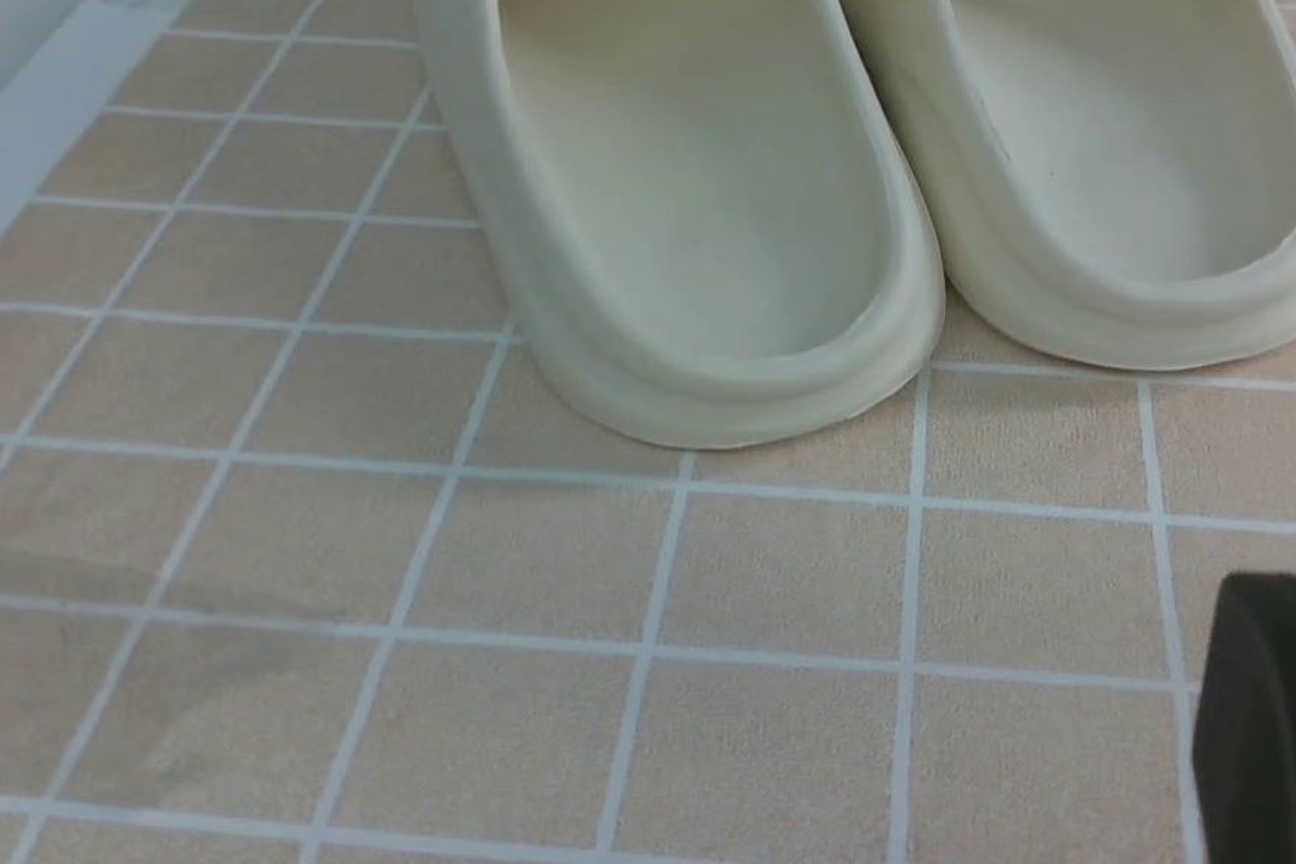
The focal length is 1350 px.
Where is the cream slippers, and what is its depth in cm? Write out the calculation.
Pixel: (862, 87)
Edge pixels: (455, 153), (1273, 9)
Span in the image = √((1273 − 455)² + (153 − 9)²) = 831 px
True span ≈ 19.8 cm
Depth = focal length × true span / span in the image = 1350 × 19.8 / 831 = 32.2 cm
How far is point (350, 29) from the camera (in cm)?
40.6
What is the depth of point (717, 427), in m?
0.273
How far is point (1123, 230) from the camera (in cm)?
30.2
